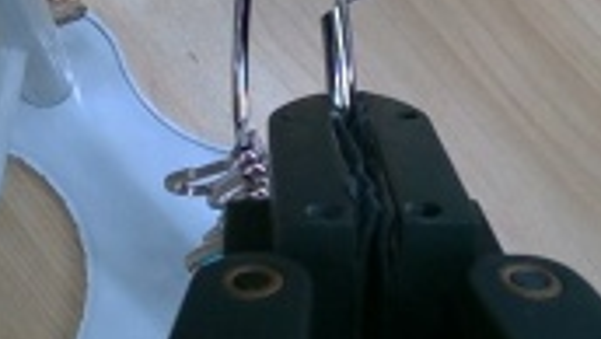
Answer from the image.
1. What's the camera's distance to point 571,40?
about 319 millimeters
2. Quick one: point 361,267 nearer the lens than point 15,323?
yes
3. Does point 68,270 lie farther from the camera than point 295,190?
yes
